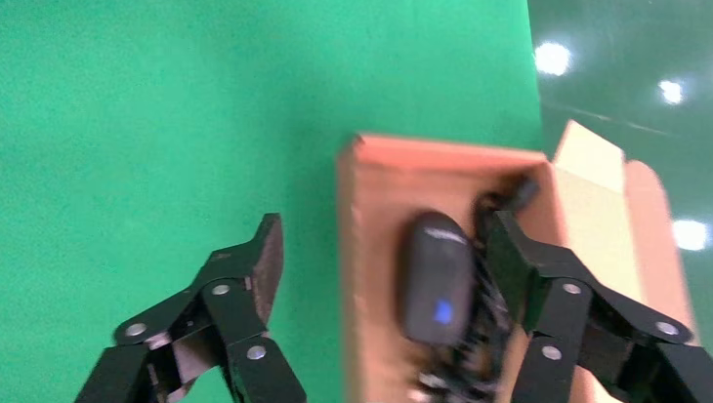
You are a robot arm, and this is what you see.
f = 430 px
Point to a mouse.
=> (436, 273)
